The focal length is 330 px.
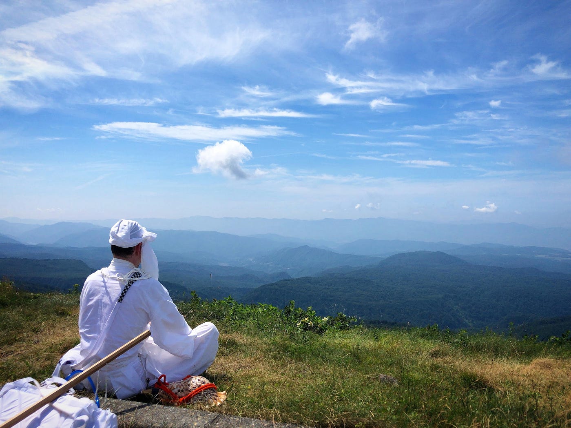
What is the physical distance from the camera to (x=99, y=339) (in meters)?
3.05

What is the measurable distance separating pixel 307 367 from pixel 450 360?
224cm

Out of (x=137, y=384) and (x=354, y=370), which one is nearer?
(x=137, y=384)

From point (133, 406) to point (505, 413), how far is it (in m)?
3.03

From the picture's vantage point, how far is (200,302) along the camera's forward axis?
782 cm

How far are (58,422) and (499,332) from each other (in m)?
7.75

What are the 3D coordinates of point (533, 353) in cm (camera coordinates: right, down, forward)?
(424, 239, 557)

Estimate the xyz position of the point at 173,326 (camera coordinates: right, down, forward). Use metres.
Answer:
(-1.12, 1.13, 3.27)

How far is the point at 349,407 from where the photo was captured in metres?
2.67

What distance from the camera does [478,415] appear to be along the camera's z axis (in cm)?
253

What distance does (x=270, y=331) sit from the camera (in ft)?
21.0

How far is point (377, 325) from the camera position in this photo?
912 centimetres

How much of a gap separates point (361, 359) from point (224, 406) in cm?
278

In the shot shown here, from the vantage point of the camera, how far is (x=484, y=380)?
378 centimetres

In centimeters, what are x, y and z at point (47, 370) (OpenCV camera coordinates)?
(-275, 181, 377)

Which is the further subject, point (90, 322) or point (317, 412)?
point (90, 322)

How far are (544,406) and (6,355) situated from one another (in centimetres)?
603

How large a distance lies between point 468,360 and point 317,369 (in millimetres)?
2475

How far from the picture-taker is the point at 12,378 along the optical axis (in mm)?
3473

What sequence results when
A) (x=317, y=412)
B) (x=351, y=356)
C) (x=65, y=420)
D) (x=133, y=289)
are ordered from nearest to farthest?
(x=65, y=420)
(x=317, y=412)
(x=133, y=289)
(x=351, y=356)

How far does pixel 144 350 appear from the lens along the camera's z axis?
3.47 meters

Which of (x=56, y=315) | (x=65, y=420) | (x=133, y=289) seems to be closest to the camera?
(x=65, y=420)

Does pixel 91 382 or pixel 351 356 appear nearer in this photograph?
pixel 91 382
